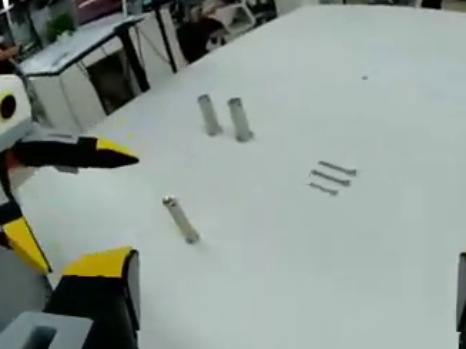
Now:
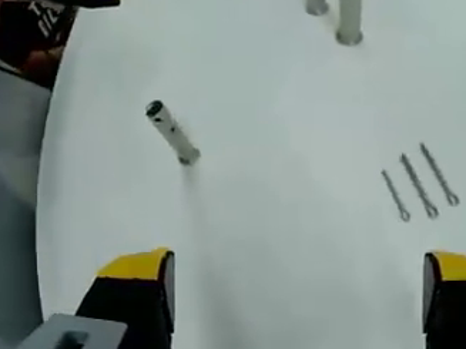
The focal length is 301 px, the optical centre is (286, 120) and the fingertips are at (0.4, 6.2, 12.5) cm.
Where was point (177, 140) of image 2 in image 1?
[184, 223]
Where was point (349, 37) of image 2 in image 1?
[246, 136]
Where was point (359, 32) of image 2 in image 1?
[250, 131]
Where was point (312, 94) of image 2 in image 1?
[243, 172]
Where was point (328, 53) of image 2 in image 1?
[237, 151]
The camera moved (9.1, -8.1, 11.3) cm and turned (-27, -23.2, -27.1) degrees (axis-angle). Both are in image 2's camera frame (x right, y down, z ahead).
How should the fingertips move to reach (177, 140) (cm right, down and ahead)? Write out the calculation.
In image 1: (184, 223)
Lens distortion: large, but it has little effect on this depth
Without the rotation = (184, 223) rotated by (27, 23.2, 27.1) degrees = (308, 53)
Disparity in x = 308 - 177 = 131 px
Pixels from centre = 308 - 286 = 22 px
Depth = (focal length * move right - pixels from centre * move ahead) / disparity = (301 * 9.1 - 22 * 11.3) / 131 = (2739.1 - 248.6) / 131 = 2490.5 / 131 = 19.0 cm
Right of the camera: about -7.3 cm
Down from the camera: about 1.3 cm
From the fingertips = (right, down, depth) - fingertips = (-7.3, 1.3, 19.0) - (0.4, 6.2, 12.5) = (-7.7, -4.9, 6.5) cm
Between the fingers? no
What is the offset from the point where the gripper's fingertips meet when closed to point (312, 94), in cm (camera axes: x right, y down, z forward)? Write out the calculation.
In image 1: (243, 172)
Lens distortion: small
Without the rotation = (243, 172) rotated by (27, 23.2, 27.1) degrees = (381, 33)
Disparity in x = 381 - 312 = 69 px
Pixels from centre = 381 - 286 = 95 px
Depth = (focal length * move right - pixels from centre * move ahead) / disparity = (301 * 9.1 - 95 * 11.3) / 69 = (2739.1 - 1073.5) / 69 = 1665.6 / 69 = 24.1 cm
Right of the camera = (x - centre x) * depth / focal length = (312 - 286) * 24.1 / 301 = 2.1 cm
Down from the camera = (y - centre y) * depth / focal length = (94 - 120) * 24.1 / 301 = -2.1 cm
From the fingertips = (right, down, depth) - fingertips = (2.1, -2.1, 24.1) - (0.4, 6.2, 12.5) = (1.7, -8.3, 11.6) cm
Between the fingers? no
